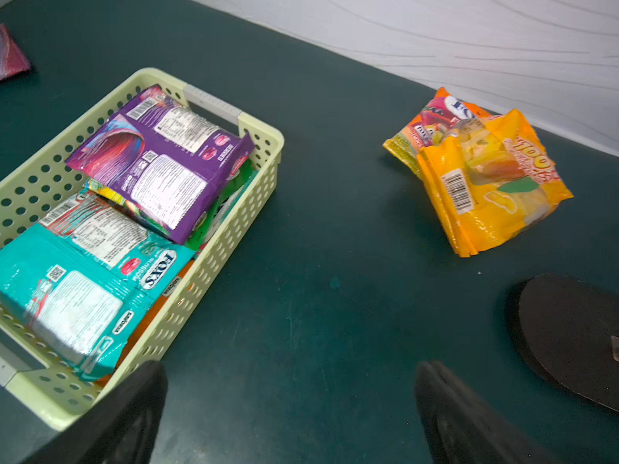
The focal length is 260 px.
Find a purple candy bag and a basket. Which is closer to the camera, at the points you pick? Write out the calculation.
Purple candy bag: pixel (165, 158), depth ≈ 29.3 cm
Basket: pixel (69, 401), depth ≈ 19.5 cm
Depths: 19.5 < 29.3
Closer: basket
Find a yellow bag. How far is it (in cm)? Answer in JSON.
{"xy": [494, 185], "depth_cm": 31.2}
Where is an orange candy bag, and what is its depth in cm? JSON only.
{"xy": [445, 111], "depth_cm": 40.3}
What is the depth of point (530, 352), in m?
0.281
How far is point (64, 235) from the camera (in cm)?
26.7
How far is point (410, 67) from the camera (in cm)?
46.5
